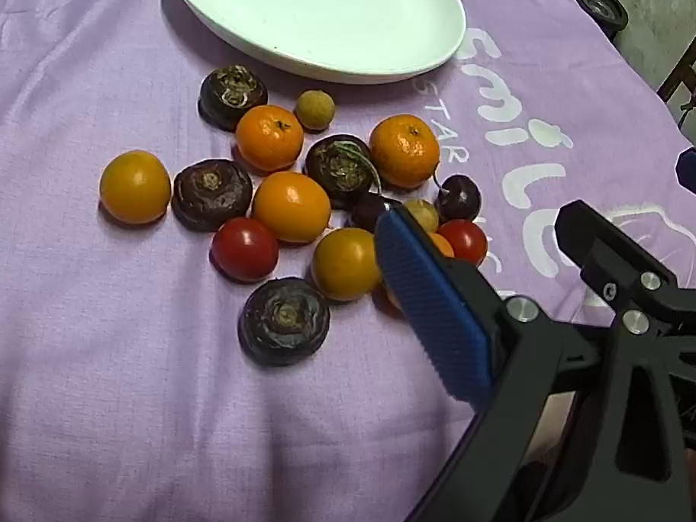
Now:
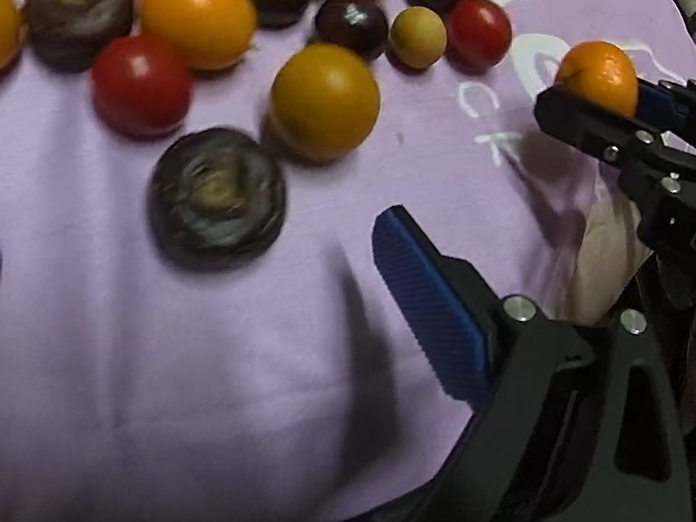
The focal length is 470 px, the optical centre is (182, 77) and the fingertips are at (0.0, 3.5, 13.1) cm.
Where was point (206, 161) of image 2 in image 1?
[282, 298]
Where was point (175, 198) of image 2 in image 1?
[259, 318]
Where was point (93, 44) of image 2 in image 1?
[219, 219]
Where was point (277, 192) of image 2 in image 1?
[323, 321]
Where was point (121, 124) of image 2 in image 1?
[230, 272]
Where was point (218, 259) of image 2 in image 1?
[280, 358]
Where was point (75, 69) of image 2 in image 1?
[202, 230]
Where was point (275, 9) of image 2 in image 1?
[342, 199]
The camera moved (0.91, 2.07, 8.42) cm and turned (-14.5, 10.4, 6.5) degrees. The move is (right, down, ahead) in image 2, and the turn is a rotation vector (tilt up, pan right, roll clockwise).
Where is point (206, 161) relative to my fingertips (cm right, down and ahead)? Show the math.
Same point in image 1: (282, 298)
Lens distortion: too large to triangulate
Depth by eye ≈ 12.8 cm
Right of the camera = (x − centre x) × depth ÷ focal length = (206 − 182) × 12.8 ÷ 470 = 0.7 cm
Down from the camera = (y − centre y) × depth ÷ focal length = (161 − 77) × 12.8 ÷ 470 = 2.3 cm
Offset = (right, down, depth) − fingertips = (0.7, 2.3, 12.8) − (0.0, 3.5, 13.1) = (0.7, -1.2, -0.3) cm
Between the fingers? maybe
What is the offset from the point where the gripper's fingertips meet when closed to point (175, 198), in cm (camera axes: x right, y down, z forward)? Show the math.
Same point in image 1: (259, 318)
Lens distortion: too large to triangulate
Depth by eye ≈ 12.3 cm
Right of the camera = (x − centre x) × depth ÷ focal length = (175 − 182) × 12.3 ÷ 470 = -0.2 cm
Down from the camera = (y − centre y) × depth ÷ focal length = (198 − 77) × 12.3 ÷ 470 = 3.2 cm
Offset = (right, down, depth) − fingertips = (-0.2, 3.2, 12.3) − (0.0, 3.5, 13.1) = (-0.2, -0.3, -0.8) cm
Between the fingers? yes
